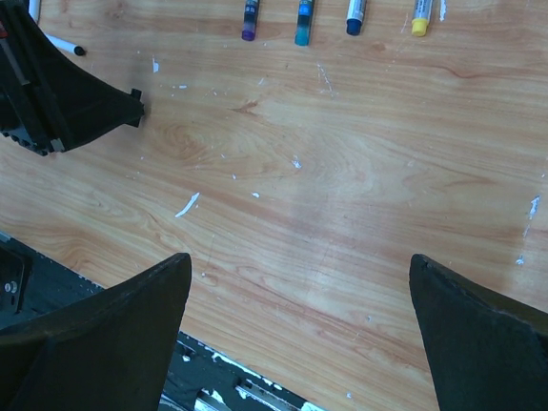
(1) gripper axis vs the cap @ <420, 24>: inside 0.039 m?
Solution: No
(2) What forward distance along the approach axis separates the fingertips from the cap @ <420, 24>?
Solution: Around 0.161 m
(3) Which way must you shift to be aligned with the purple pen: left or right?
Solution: Left
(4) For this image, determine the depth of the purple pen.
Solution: Around 0.290 m
